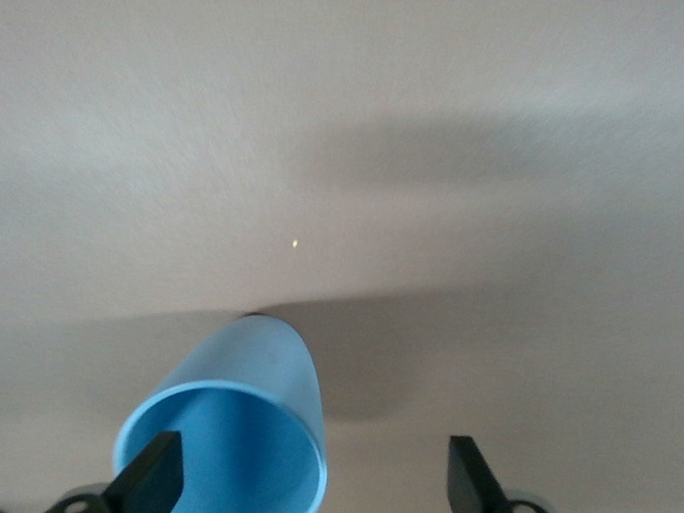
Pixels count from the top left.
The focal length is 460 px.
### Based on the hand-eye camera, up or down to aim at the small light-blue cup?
Down

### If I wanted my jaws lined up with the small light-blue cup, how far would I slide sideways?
Left: 3.6 cm

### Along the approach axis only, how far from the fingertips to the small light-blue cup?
Roughly 4.3 cm

